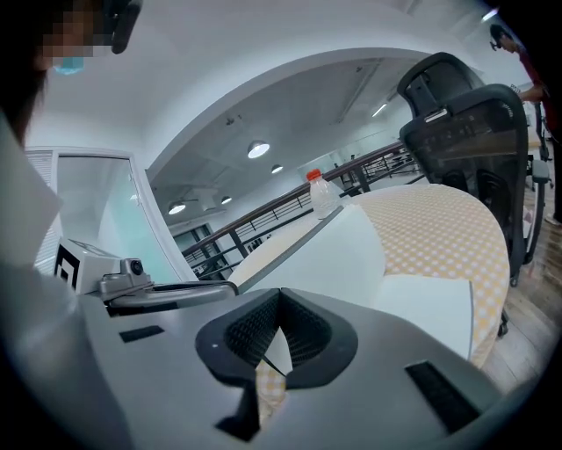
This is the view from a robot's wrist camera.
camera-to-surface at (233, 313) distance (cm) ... 6.5
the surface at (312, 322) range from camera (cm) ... 6.9
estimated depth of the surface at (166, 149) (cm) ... 112.4
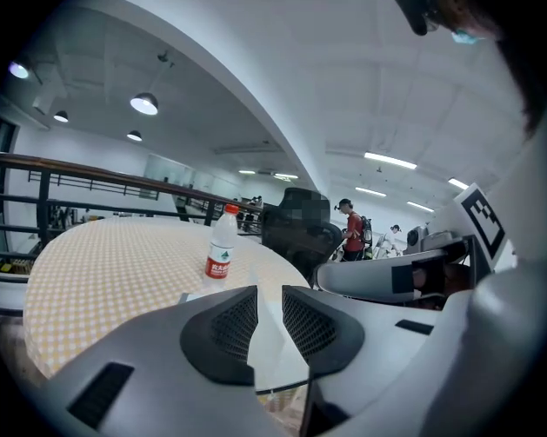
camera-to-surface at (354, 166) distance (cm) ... 391.7
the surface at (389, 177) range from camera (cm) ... 360.9
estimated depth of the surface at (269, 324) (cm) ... 22.8
